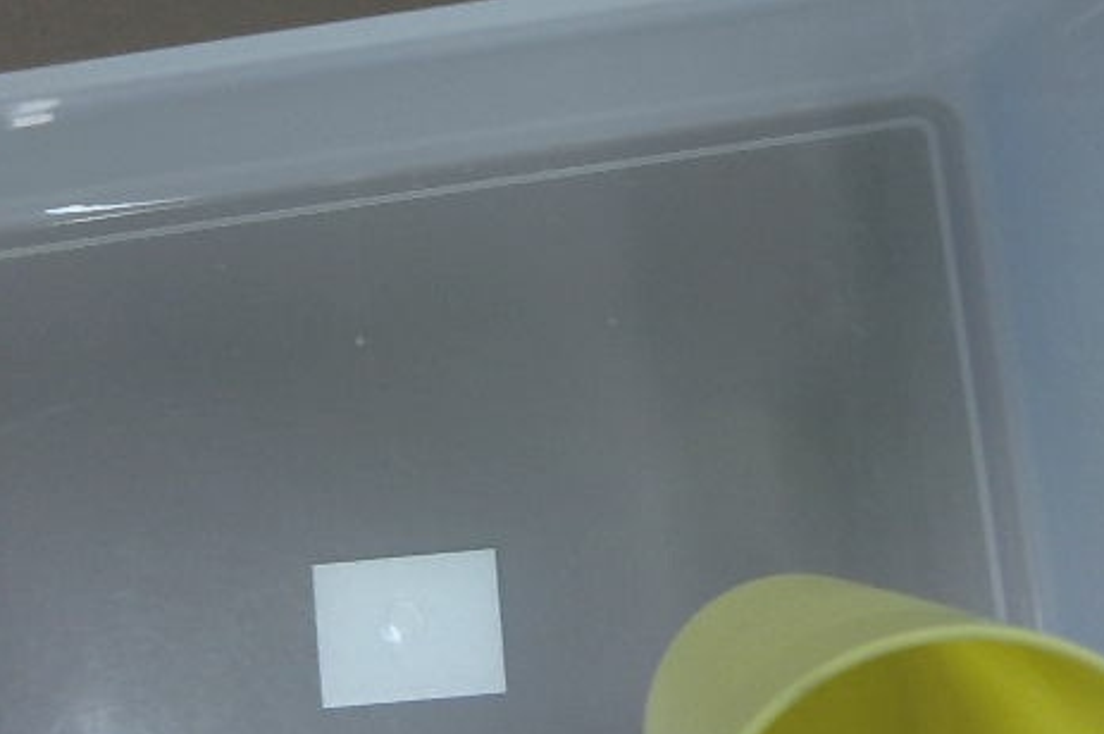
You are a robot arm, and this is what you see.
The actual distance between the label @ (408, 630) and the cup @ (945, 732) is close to 12 centimeters.
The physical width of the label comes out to 4 centimeters.
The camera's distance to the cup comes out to 21 centimeters.
